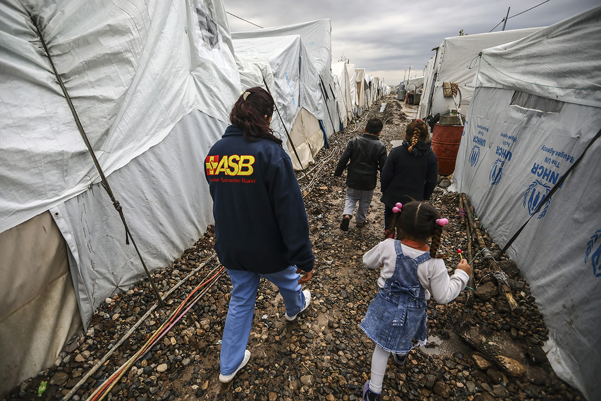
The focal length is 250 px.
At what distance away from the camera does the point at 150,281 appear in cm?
268

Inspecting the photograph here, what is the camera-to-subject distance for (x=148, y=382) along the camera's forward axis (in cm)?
218

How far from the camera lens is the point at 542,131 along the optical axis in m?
3.07

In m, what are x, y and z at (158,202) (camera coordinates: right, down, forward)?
(-1.77, 0.02, 3.14)

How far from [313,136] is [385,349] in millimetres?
8055

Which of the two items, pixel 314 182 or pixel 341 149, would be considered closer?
pixel 314 182

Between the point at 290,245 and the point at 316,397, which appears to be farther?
the point at 316,397

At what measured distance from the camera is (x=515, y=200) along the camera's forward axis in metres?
3.35

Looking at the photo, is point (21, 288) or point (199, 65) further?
point (199, 65)

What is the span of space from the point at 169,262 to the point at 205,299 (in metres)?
0.76

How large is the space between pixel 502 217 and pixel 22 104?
5.41 m

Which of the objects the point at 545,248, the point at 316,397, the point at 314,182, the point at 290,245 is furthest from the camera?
the point at 314,182

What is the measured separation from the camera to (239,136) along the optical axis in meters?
1.71

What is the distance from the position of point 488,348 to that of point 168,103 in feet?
14.5

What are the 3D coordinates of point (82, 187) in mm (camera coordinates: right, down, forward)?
(-2044, -125, 2371)

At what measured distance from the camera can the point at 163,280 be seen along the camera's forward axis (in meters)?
3.08

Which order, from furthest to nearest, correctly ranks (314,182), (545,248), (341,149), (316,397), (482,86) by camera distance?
(341,149), (314,182), (482,86), (545,248), (316,397)

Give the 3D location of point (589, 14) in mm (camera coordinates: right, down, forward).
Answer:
(2742, -1767, 2391)

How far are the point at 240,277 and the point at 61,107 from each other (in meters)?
2.19

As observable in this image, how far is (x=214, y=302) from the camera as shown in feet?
9.83

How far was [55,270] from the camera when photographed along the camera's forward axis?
7.29ft

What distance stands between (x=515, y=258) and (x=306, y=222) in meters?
2.95

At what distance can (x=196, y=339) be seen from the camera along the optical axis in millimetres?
2551
